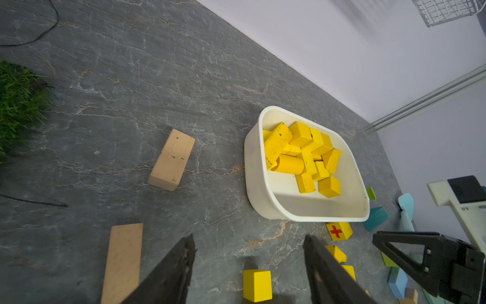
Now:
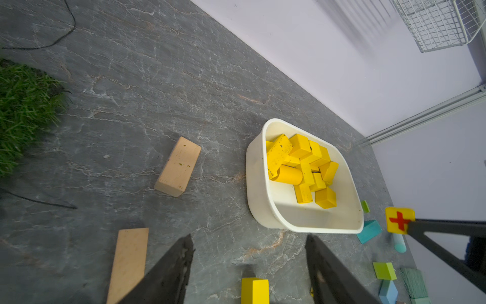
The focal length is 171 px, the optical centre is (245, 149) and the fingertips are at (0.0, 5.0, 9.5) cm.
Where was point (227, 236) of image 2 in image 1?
[227, 229]
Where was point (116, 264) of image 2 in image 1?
[110, 261]
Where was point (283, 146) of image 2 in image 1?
[282, 135]
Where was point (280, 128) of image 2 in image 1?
[278, 116]
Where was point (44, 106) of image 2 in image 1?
[26, 102]
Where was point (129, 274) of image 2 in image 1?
[124, 270]
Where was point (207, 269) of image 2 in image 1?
[206, 262]
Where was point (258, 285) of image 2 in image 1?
[260, 277]
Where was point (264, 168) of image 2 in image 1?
[261, 158]
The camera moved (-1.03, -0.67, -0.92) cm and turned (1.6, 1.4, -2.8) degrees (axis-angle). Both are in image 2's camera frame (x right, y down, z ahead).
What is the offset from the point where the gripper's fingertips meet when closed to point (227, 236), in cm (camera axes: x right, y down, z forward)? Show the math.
Match in image 1: (227, 229)
Lens distortion: small, but non-square pixels can throw off triangulation
Depth ≈ 22.7 cm
Right of the camera ≈ -2.4 cm
Down from the camera ≈ 10.8 cm
Offset = (right, down, depth) - fingertips = (-2.4, 10.8, 22.7) - (0.0, 5.0, 9.5) = (-2.4, 5.8, 13.2) cm
Between the fingers? no
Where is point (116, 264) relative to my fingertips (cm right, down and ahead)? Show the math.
Match in image 1: (110, 261)
Lens distortion: small
Without the rotation = (110, 261) rotated by (-1.6, -1.4, 2.8) degrees = (95, 263)
Parallax in x = 95 - 116 = -21 px
Pixels from centre = 95 - 245 = -150 px
Depth = (focal length · move right - pixels from centre · move ahead) / parallax = (171 · (-1.03) - (-150) · (-0.92)) / (-21) = (-176.13 - 138) / (-21) = -314.13 / (-21) = 15.0 cm
Right of the camera ≈ -11.3 cm
Down from the camera ≈ 9.5 cm
Offset = (right, down, depth) - fingertips = (-11.3, 9.5, 15.0) - (0.0, 5.0, 9.5) = (-11.3, 4.5, 5.5) cm
Between the fingers? no
